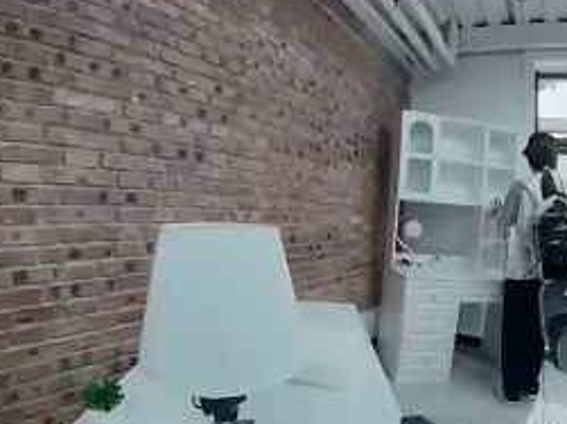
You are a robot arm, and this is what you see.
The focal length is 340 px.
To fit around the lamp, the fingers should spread 17.6 cm.
